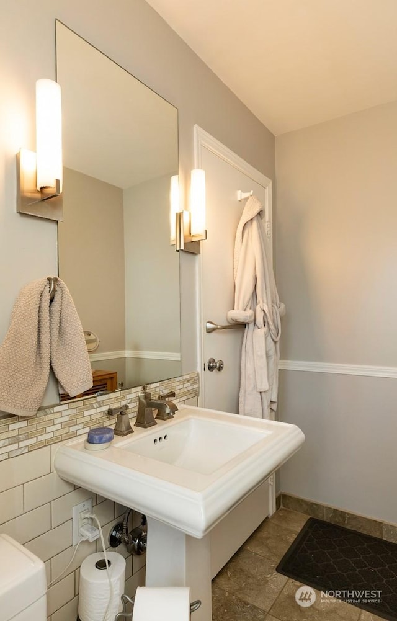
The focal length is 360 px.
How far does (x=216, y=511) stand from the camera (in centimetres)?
78

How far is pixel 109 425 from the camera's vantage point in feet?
3.98

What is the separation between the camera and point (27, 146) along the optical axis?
100 centimetres

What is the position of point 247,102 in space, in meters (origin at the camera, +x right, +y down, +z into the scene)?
(0.28, -1.20, 2.05)

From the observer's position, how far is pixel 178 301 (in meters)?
1.55

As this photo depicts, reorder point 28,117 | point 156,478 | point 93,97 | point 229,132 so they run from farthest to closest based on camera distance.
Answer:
point 229,132 > point 93,97 > point 28,117 > point 156,478

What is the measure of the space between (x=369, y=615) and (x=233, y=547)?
0.63 metres

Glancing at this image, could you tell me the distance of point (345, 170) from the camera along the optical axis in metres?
2.20

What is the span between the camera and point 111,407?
1234mm

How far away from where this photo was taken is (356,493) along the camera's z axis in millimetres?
2129

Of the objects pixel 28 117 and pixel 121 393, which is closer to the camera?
pixel 28 117

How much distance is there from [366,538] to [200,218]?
198cm

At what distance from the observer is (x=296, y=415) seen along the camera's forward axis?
2.36 metres

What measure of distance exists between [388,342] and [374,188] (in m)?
0.90

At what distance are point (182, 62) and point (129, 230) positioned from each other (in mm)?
841

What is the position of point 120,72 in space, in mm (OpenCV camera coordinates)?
(-280, -847, 1273)

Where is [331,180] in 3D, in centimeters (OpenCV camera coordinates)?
(83, -81, 224)

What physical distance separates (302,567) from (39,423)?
154 centimetres

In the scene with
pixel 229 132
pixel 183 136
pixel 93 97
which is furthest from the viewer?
pixel 229 132

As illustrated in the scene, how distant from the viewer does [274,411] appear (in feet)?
6.93

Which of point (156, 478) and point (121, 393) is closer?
point (156, 478)

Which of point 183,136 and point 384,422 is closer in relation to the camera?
point 183,136

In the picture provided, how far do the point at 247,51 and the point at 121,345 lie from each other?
146 cm
